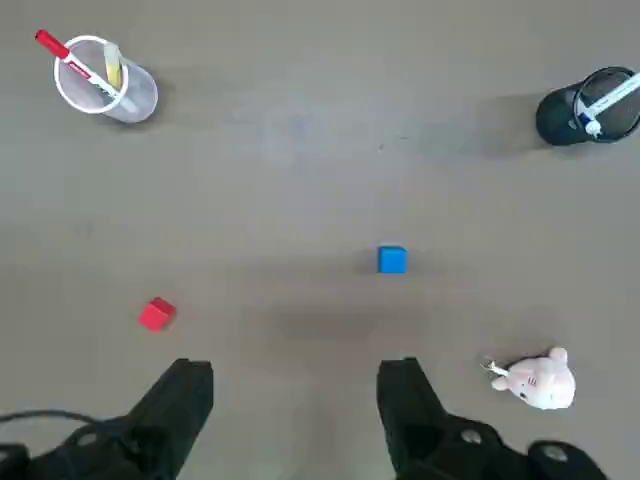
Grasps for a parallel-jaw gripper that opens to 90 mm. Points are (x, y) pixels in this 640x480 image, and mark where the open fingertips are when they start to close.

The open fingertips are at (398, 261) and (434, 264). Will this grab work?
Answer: No

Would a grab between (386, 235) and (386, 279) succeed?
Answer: Yes

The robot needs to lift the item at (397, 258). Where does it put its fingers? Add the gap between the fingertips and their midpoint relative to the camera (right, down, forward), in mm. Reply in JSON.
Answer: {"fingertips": [[371, 258], [408, 257]], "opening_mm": 57, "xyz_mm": [102, 21, 591]}

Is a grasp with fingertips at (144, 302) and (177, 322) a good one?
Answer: Yes

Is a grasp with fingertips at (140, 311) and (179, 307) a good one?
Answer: Yes

